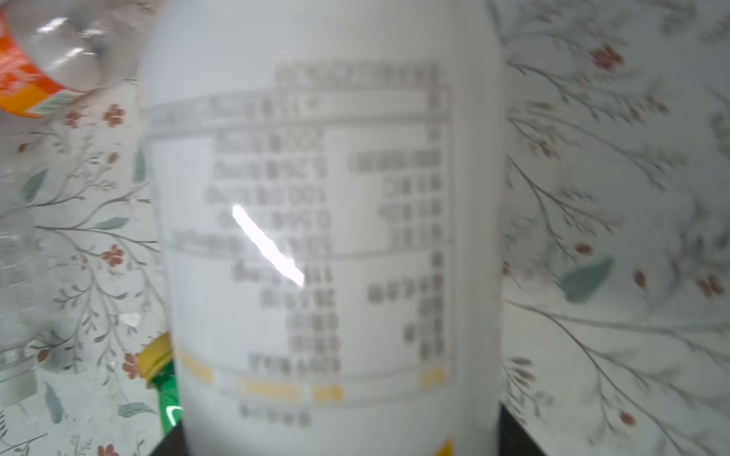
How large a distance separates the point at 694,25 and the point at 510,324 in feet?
0.603

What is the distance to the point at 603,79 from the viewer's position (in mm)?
184

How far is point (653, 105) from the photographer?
0.182m

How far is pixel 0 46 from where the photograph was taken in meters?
0.168

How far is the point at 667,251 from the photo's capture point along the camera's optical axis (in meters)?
0.184

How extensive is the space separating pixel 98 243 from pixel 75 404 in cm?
11.1

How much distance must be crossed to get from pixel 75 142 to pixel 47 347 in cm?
14.5

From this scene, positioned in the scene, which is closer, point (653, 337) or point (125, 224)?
point (653, 337)

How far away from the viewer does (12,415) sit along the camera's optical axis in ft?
0.794

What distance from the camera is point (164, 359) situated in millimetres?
194

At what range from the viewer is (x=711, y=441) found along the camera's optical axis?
0.185 meters

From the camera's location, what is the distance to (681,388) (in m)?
0.186

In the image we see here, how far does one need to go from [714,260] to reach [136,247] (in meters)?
0.351

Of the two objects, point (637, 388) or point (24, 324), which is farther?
point (24, 324)

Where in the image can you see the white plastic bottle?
(324, 219)

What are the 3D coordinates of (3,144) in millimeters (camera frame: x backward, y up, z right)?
(-237, 62, -287)

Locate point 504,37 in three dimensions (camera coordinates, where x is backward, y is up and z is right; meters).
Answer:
(-0.190, 0.108, 0.084)
